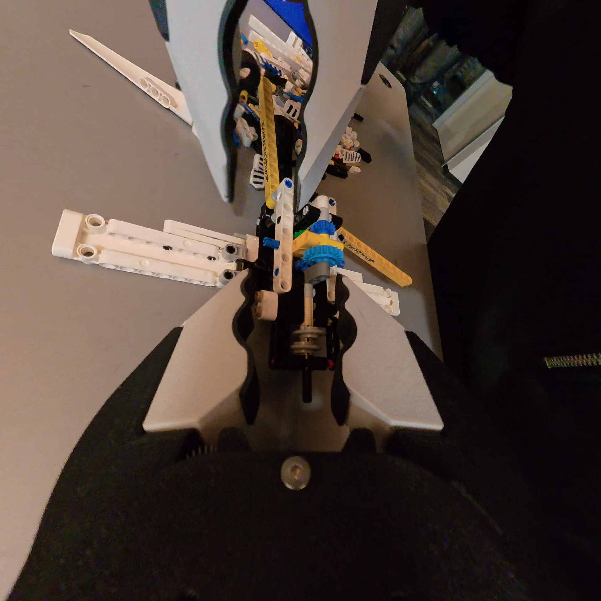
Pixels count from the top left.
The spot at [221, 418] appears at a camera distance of 6.5 cm.
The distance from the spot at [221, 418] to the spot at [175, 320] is 8.6 cm.
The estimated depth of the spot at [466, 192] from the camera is 26.9 cm.
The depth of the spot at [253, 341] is 15.5 cm.
